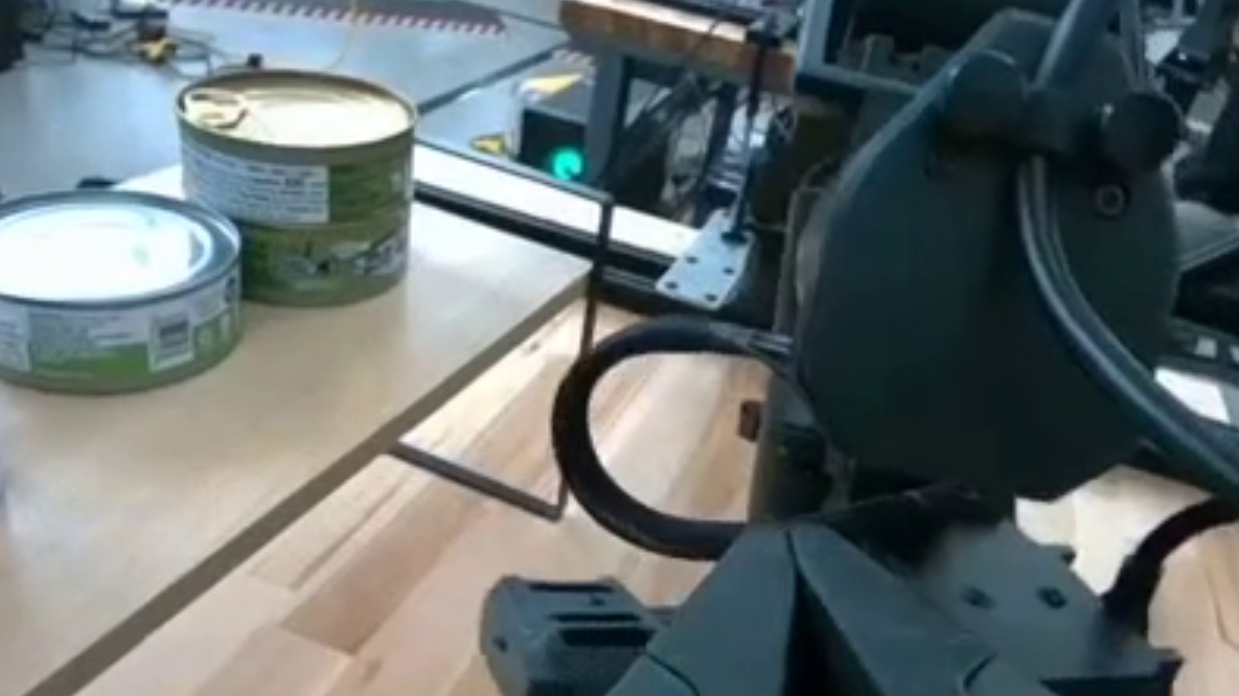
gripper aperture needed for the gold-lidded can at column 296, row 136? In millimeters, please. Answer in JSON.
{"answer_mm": 82}
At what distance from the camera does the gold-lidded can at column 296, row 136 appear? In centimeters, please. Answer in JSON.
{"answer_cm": 36}
